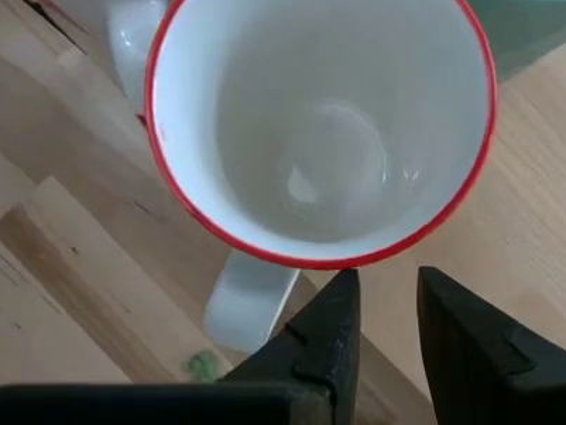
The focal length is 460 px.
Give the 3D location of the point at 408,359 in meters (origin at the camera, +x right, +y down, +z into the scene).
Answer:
(0.058, 0.067, 0.204)

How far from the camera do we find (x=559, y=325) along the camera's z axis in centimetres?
19.9

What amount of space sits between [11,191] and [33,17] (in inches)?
4.03

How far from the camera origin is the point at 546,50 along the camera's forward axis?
0.510ft

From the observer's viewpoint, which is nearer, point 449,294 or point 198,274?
point 449,294

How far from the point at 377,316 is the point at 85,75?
0.215m

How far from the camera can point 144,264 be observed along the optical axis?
26.8cm

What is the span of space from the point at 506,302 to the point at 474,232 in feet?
0.118

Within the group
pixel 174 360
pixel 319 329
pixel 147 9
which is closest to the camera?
pixel 319 329

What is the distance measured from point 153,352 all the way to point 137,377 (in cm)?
1.6

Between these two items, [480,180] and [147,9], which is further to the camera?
[480,180]

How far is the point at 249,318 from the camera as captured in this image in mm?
121

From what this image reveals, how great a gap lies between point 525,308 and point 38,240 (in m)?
0.261

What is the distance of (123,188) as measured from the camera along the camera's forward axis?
27.4 centimetres

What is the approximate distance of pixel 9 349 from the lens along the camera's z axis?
272 mm

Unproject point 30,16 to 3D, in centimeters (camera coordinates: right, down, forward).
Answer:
(-14.6, -11.5, 28.8)

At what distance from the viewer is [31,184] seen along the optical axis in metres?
0.280

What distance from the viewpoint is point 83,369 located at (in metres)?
0.266

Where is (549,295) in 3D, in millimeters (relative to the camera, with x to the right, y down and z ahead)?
(126, 39, 201)

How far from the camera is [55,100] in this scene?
0.283 m

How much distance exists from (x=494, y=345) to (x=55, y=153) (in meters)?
0.273

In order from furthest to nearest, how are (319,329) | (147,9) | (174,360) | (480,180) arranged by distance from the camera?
1. (174,360)
2. (480,180)
3. (147,9)
4. (319,329)

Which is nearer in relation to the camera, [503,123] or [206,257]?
[503,123]
